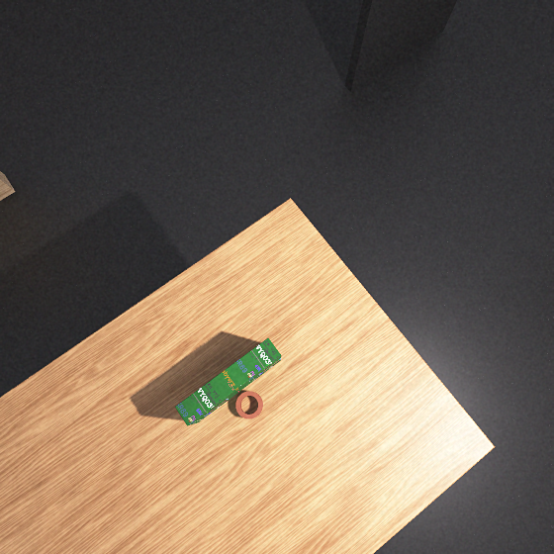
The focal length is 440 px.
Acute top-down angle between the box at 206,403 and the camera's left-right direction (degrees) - 37 degrees
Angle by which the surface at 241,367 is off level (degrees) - 0 degrees
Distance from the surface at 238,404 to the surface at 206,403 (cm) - 9.5 cm
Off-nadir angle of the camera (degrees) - 15 degrees
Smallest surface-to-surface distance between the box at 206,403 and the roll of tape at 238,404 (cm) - 0.6 cm
